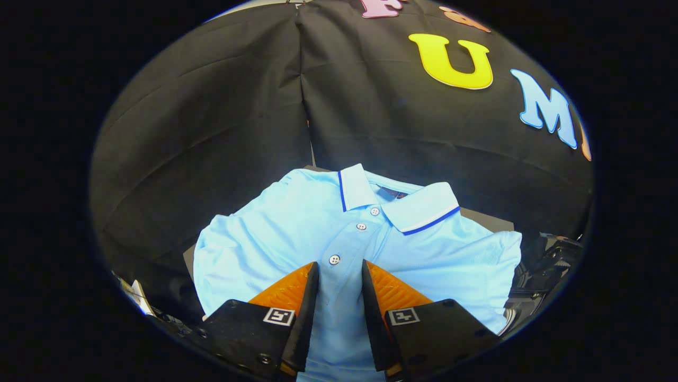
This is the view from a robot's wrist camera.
Give me the depth of the buttons seen at [334, 259]. Round it. Reply in plain English. It may not be in the frame, in which case answer NOT_FOUND.
Relative to the camera, the buttons seen at [334, 259] sit at a depth of 14cm.
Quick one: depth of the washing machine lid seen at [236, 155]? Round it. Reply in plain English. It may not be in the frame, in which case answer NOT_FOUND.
NOT_FOUND
So how much further back is the spot at pixel [367, 74] than the spot at pixel [377, 208], then? Round it. Reply in plain English.
The depth of the spot at pixel [367, 74] minus the depth of the spot at pixel [377, 208] comes out to 31cm.
Please identify which of the light blue polo shirt seen at [296, 239] and the spot at pixel [472, 265] is nearest the camera. Reply in plain English. It may not be in the frame, in which case answer NOT_FOUND.
Of the light blue polo shirt seen at [296, 239] and the spot at pixel [472, 265], the one in front from the camera's view is the spot at pixel [472, 265].
Taking 10cm as the threshold, is the spot at pixel [318, 205] beyond it from the camera?
yes
